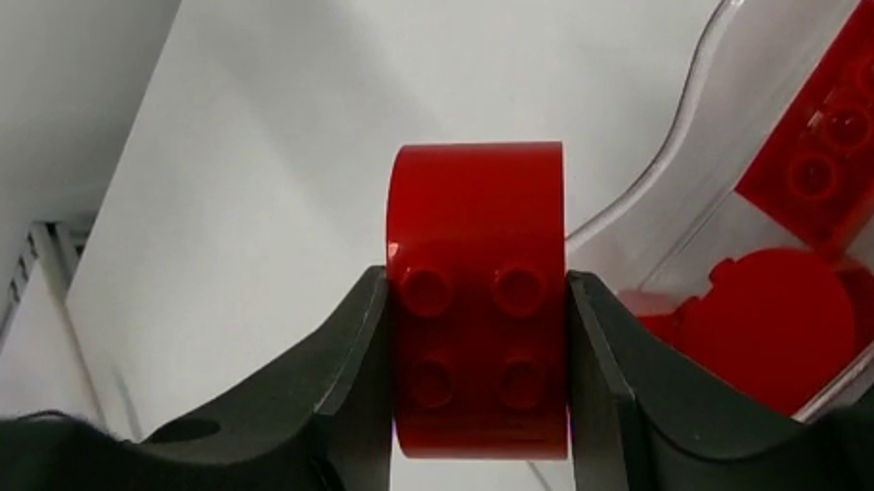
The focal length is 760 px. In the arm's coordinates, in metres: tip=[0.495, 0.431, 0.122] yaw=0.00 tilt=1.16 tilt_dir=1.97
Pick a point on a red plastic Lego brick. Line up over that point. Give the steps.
Red plastic Lego brick: pixel (477, 211)
Spot straight below the gripper: (702, 282)
Offset right in the picture ~ 0.012 m, ignoring height (the point only appears left of the landing spot because of the viewpoint)
Offset up in the picture ~ 0.013 m
Picture right, in the arm's axes = (cos(yaw), sin(yaw)) = (cos(0.00), sin(0.00)) = (1.000, 0.000)
Picture up, in the arm's axes = (-sin(yaw), cos(yaw)) = (0.000, 1.000)
Move = offset right * picture right + offset up * picture up = 0.012 * (1.000, 0.000) + 0.013 * (0.000, 1.000) = (0.012, 0.013) m
Goal = tip + move = (0.495, 0.431) + (0.012, 0.013) = (0.507, 0.444) m
Length of the move = sqrt(0.012**2 + 0.013**2) = 0.018 m
Lined up to begin with (within 0.02 m)? 0.018 < 0.02, so yes
